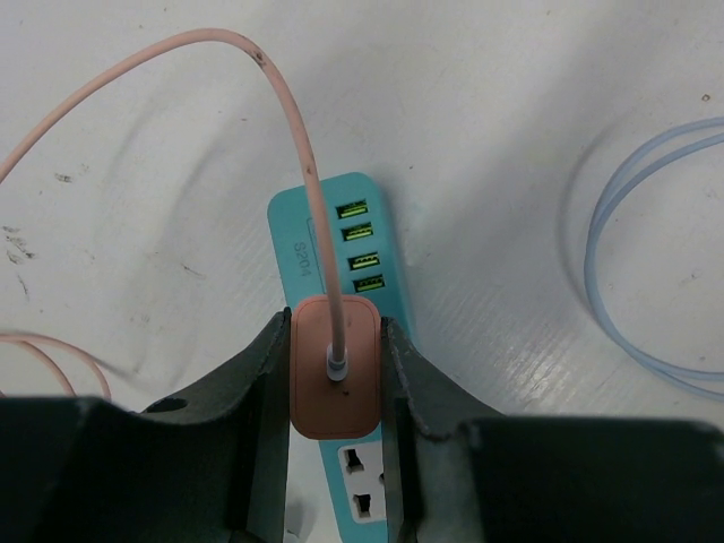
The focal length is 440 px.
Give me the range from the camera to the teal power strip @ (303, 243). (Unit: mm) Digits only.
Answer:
186
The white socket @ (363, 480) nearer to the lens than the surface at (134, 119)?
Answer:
yes
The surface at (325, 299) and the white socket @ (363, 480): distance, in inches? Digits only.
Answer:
4
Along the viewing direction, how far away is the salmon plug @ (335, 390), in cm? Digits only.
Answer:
13
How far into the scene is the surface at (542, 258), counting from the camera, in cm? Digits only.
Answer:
20
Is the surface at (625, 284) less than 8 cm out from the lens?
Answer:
no
